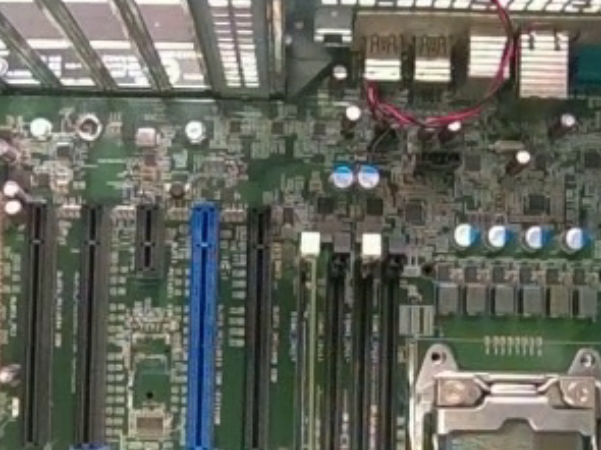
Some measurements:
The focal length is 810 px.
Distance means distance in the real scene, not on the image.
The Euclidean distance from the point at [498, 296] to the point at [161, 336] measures 12.7 cm.
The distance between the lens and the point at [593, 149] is 31.5 cm.
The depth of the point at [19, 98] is 31.3 cm.
